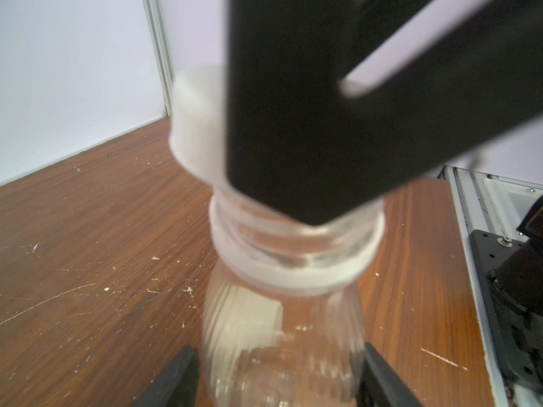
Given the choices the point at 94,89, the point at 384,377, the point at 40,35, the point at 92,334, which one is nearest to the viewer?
the point at 384,377

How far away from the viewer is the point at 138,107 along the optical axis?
1.989 feet

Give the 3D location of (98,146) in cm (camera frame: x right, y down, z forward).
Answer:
(-38.6, -11.8, 50.8)

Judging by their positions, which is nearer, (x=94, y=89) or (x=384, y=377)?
(x=384, y=377)

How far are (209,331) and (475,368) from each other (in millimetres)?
263

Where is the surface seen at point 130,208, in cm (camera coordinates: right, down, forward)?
(-21.9, 0.9, 34.7)

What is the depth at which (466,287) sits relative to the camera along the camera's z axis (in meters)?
0.274

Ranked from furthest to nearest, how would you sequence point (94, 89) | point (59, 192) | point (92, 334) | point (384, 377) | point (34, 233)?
point (94, 89) > point (59, 192) > point (34, 233) > point (92, 334) > point (384, 377)

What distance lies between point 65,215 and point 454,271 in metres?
0.541

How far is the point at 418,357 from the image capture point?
8.22 inches

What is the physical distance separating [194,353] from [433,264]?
325mm

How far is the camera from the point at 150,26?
582 millimetres

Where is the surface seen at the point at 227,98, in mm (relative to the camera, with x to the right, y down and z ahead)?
(-7, -15, 36)

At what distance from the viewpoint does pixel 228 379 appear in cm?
7.4

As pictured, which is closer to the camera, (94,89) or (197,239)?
(197,239)

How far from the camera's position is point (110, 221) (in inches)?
12.67

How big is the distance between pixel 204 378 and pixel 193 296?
0.183 m

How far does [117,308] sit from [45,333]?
0.062 m

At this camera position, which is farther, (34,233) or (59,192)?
(59,192)

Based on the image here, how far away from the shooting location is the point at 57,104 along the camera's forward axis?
0.447 metres

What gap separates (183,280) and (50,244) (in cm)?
19.2

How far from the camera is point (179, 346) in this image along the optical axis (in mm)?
200

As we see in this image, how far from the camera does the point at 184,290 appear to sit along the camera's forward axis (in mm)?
245
